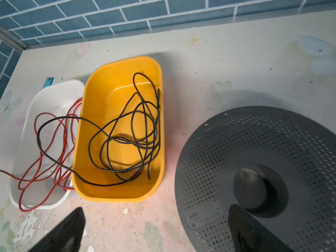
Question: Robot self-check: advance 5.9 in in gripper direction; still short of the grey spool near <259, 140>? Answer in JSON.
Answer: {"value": false}

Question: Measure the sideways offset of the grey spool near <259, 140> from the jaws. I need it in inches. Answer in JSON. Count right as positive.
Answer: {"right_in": 5.2}

